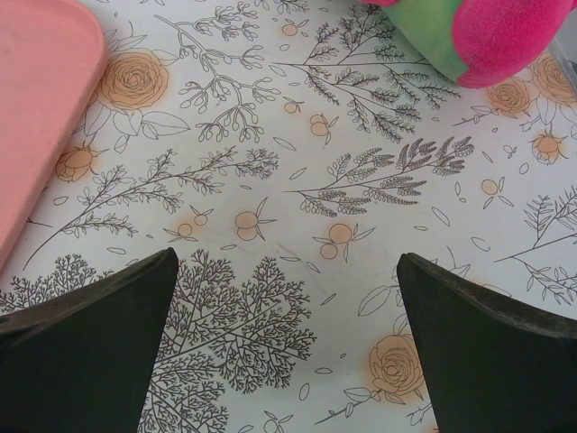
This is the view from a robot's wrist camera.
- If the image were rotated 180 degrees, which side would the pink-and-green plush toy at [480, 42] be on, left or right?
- left
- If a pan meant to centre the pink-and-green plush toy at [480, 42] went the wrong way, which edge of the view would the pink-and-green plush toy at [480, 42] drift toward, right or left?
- right
